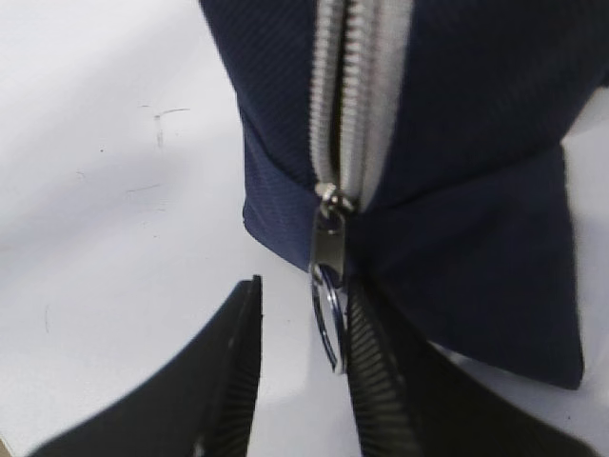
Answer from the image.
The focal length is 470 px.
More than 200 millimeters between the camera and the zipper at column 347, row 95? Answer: No
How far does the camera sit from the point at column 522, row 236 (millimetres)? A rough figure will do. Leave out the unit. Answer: 116
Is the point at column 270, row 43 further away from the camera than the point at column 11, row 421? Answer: No
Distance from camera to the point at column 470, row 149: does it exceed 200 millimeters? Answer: No
